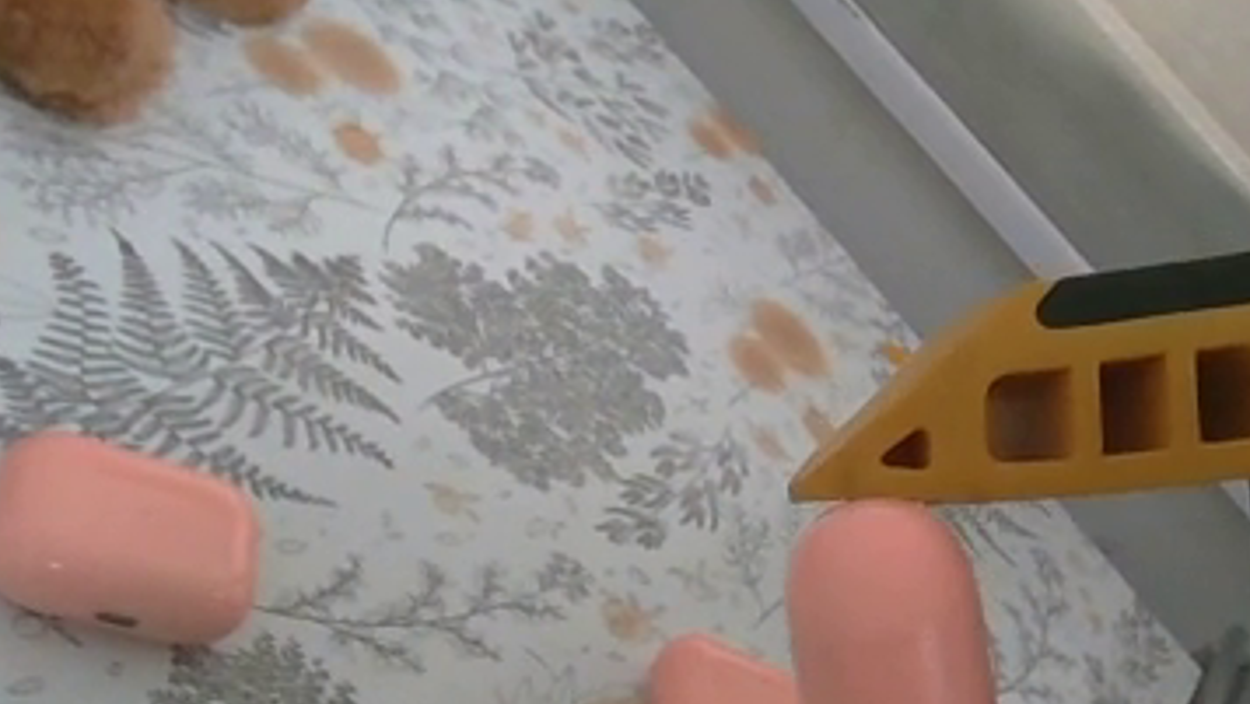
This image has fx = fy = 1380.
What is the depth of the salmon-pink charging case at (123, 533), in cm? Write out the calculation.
True span: about 4.0 cm
Edge pixels: (102, 625), (141, 458)
Apparent span = sqrt((141 - 102)^2 + (625 - 458)^2) = 171 px
Distance = focal length * true span / apparent span = 1380 * 4.0 / 171 = 32.3 cm
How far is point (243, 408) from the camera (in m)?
0.38
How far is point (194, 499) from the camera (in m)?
0.32
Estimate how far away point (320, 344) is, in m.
0.42
